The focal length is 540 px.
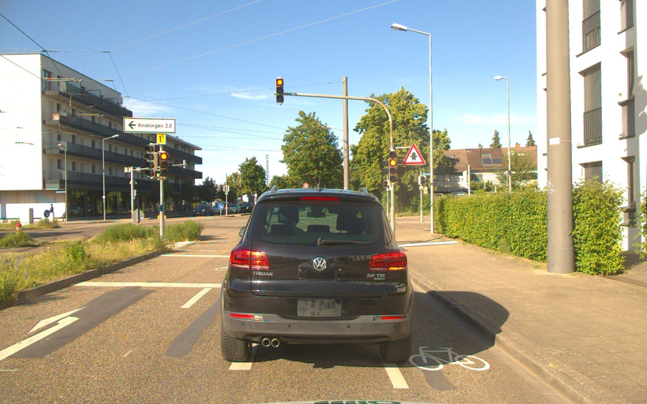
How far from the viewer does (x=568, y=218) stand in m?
10.7

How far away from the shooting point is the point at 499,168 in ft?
237

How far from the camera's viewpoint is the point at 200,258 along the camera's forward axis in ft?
49.4

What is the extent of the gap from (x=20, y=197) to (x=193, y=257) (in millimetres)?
50902

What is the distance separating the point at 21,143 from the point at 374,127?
3596 cm

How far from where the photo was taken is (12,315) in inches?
287

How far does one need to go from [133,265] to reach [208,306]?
578cm

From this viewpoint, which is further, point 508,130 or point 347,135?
point 347,135

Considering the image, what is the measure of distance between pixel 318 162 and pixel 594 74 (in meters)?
53.0

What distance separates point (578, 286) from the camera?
8.99 meters

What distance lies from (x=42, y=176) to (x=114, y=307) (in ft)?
179

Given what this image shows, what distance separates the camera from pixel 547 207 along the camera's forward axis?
472 inches

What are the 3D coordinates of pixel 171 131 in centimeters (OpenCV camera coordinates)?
(-560, -229, 1932)

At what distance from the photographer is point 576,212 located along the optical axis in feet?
35.6

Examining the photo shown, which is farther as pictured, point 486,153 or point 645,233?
point 486,153

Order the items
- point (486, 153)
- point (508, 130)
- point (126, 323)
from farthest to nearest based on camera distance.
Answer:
1. point (486, 153)
2. point (508, 130)
3. point (126, 323)

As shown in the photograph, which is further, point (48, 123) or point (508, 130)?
point (48, 123)

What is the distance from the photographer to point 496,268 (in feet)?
38.4

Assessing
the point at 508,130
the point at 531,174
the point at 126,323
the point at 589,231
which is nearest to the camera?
the point at 126,323

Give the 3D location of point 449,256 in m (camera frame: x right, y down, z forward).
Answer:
(3.22, 1.46, 14.57)

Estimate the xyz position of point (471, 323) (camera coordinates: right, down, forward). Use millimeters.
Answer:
(1861, 1559, 7113)

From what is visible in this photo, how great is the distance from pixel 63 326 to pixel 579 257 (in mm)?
9393

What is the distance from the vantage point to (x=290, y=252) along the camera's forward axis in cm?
464
